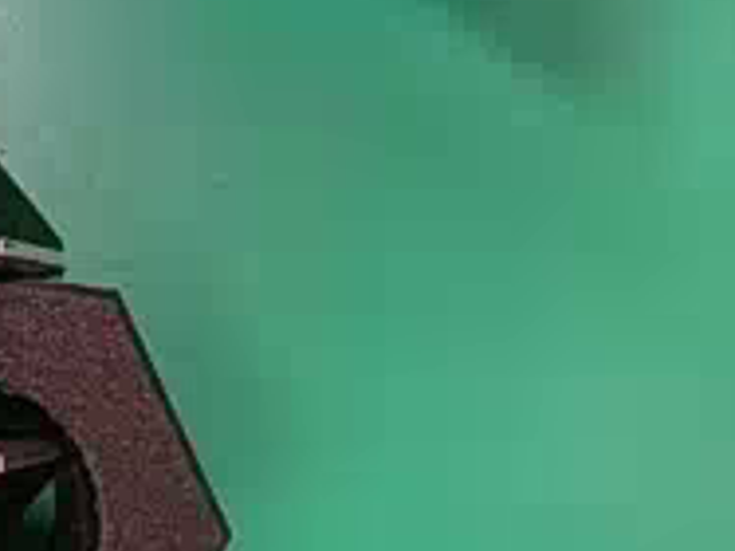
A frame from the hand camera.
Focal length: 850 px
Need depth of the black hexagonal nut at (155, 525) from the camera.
6.0 inches.
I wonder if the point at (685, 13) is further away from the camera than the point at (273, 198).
yes
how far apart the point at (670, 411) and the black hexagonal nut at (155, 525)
Best guess: 7.7 inches.
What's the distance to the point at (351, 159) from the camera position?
I'd estimate 9.5 inches.
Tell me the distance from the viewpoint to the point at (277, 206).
Looks like 8.9 inches.
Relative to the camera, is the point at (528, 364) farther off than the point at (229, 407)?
yes
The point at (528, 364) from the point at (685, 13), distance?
The distance is about 6.1 inches.
